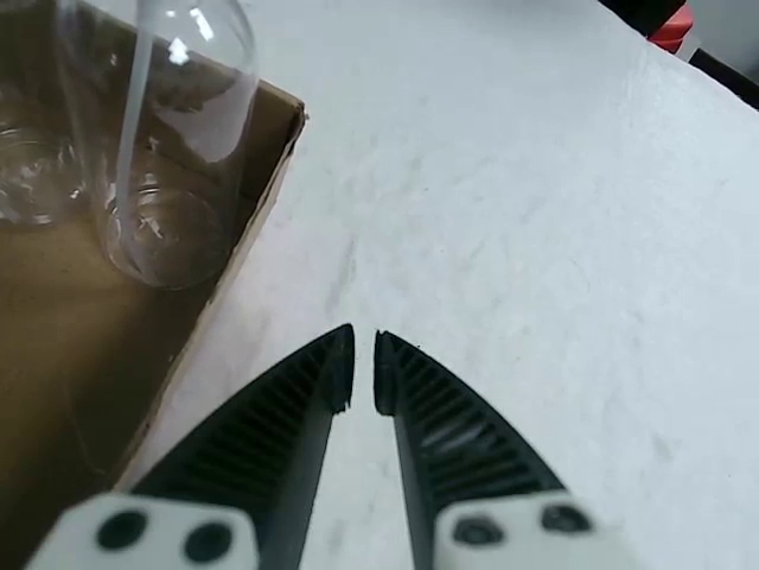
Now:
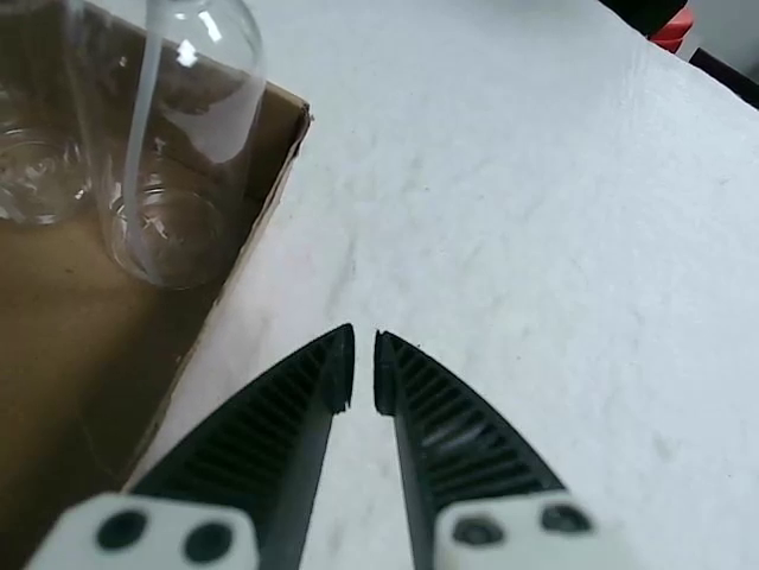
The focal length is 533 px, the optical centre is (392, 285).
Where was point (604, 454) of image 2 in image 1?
[603, 455]
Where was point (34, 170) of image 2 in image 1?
[30, 170]
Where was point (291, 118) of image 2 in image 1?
[285, 117]
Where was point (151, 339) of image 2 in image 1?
[148, 339]
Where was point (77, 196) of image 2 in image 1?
[73, 196]
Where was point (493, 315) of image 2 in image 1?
[493, 315]
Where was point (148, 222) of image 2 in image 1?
[144, 222]
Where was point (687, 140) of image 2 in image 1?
[686, 141]
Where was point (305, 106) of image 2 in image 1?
[300, 105]
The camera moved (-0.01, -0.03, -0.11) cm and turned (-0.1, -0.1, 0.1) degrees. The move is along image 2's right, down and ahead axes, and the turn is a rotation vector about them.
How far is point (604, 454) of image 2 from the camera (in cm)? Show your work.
In image 1: (603, 455)
Lens distortion: small
Corrected for the turn = (603, 455) rotated by (0.1, 0.1, -0.1) degrees = (604, 454)
Disparity in x = 604 − 604 = 0 px, too small to triangulate
Depth by eye ≈ 21.6 cm
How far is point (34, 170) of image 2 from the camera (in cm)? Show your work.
In image 1: (30, 170)
Lens distortion: small
Corrected for the turn = (30, 170) rotated by (0.1, 0.1, -0.1) degrees = (31, 170)
Disparity in x = 31 − 34 = -3 px, too small to triangulate
Depth by eye ≈ 17.9 cm
